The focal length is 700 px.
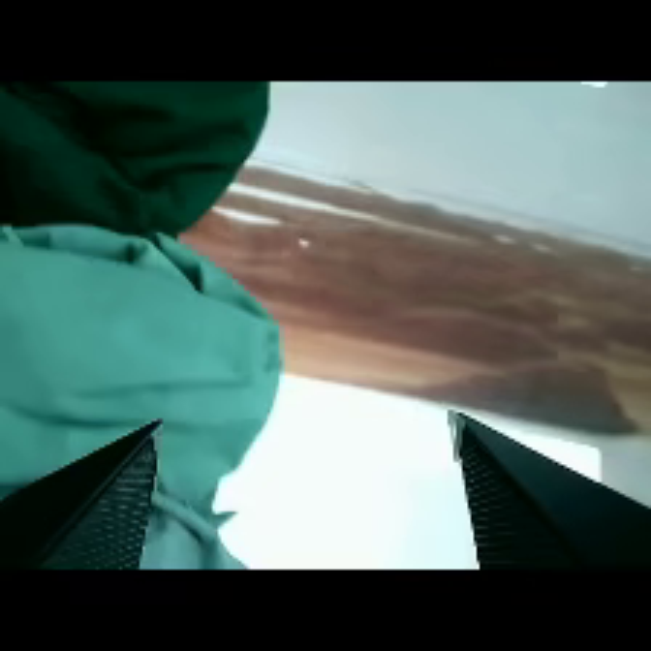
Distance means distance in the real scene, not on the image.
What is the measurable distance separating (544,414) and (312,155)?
251 millimetres

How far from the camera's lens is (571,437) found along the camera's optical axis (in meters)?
0.494

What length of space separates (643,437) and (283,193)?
0.315 metres

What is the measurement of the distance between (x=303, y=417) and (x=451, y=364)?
0.114 m

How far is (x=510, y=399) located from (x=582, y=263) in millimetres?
130

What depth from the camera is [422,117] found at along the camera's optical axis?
0.544m

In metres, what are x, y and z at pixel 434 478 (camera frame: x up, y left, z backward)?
(-0.095, -0.088, -0.467)

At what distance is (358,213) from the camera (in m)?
0.510

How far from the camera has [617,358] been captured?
20.47 inches

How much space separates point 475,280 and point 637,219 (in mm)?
159

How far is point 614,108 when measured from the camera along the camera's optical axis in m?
0.587

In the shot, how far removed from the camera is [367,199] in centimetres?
51.4

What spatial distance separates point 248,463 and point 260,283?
0.403 ft

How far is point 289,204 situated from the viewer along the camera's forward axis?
1.641ft

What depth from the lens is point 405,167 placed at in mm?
529

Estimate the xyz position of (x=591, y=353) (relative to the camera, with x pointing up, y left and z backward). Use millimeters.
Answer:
(-12, -213, -517)

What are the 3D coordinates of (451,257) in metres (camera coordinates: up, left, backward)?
(0.059, -0.109, -0.515)

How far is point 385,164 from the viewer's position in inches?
20.69
